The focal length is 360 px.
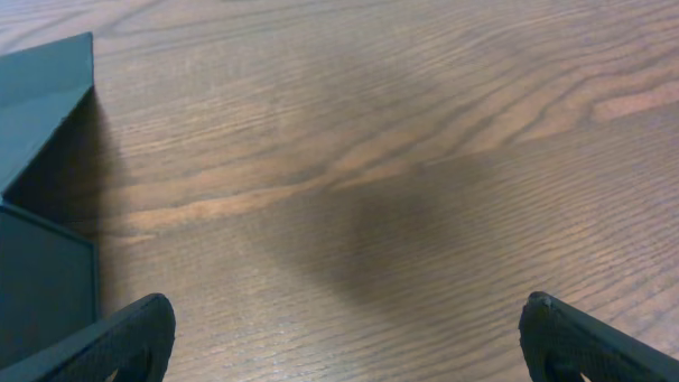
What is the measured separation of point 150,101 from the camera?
0.333m

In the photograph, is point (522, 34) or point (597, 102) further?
point (522, 34)

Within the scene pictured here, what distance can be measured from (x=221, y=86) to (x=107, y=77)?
0.386ft

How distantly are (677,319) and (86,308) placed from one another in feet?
1.267

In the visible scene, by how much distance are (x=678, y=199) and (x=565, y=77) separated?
12.9 cm

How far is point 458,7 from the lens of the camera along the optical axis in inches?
14.25

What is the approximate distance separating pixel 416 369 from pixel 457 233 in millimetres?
96

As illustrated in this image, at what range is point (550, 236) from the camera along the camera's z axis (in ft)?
0.841

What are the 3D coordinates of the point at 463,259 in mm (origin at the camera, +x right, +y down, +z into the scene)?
(87, 48, 254)

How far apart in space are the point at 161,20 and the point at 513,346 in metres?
0.434

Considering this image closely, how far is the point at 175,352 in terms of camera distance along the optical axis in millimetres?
240

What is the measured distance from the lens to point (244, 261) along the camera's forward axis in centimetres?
26.3

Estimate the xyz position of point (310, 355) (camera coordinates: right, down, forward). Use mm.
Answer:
(-18, 106, 234)

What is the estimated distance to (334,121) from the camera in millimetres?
311

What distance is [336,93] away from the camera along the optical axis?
0.324m

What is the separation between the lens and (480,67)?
1.071ft

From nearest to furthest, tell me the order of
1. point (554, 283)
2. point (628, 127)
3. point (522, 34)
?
point (554, 283) < point (628, 127) < point (522, 34)

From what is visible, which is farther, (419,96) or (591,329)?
(419,96)

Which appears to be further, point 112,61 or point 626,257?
point 112,61

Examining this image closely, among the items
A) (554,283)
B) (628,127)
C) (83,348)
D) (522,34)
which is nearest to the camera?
(83,348)

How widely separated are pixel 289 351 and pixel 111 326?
178 millimetres

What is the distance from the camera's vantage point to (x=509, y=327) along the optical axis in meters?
0.233

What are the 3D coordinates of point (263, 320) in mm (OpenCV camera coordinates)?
(-51, 87, 245)
